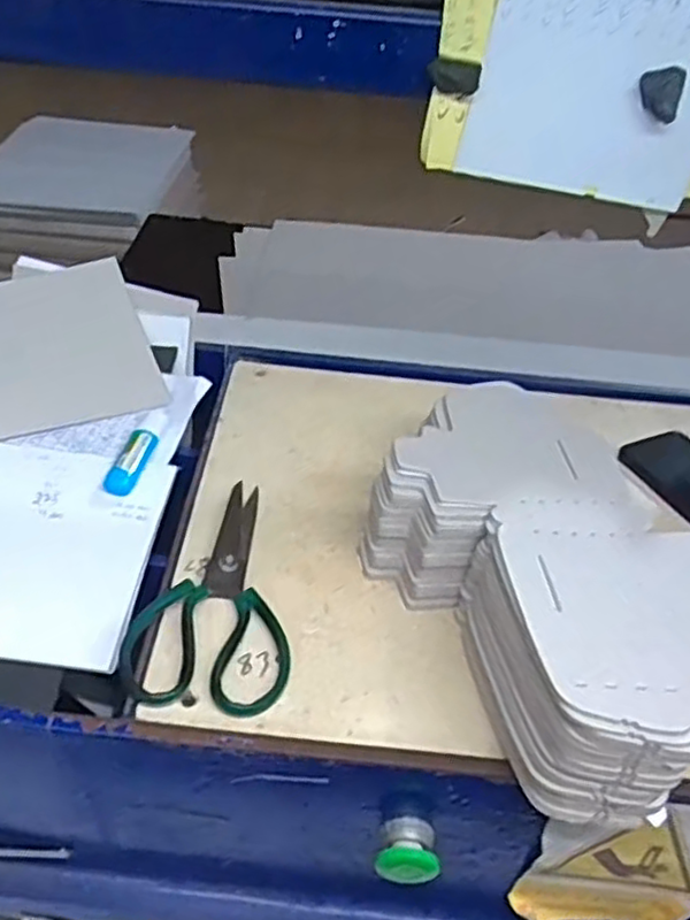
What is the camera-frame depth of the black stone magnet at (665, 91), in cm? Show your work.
Edges: (664, 67), (664, 125)
True span across the line of sight: about 4.3 cm
Span in the image = 125 - 67 = 58 px
Focal length: about 800 px
Depth = focal length * true span / span in the image = 800 * 4.3 / 58 = 59.3 cm
